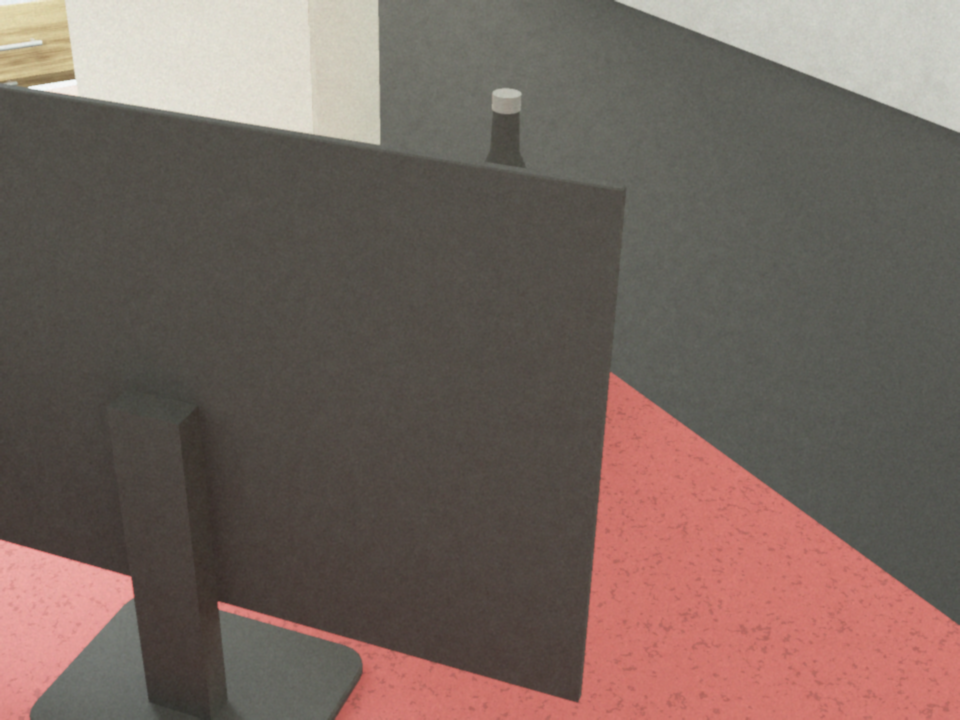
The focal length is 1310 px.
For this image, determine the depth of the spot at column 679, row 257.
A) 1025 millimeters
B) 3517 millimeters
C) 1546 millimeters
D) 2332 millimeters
B) 3517 millimeters
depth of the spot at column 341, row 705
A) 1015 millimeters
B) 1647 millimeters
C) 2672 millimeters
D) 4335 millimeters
A) 1015 millimeters
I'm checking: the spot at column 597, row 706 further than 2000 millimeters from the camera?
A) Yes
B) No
B) No
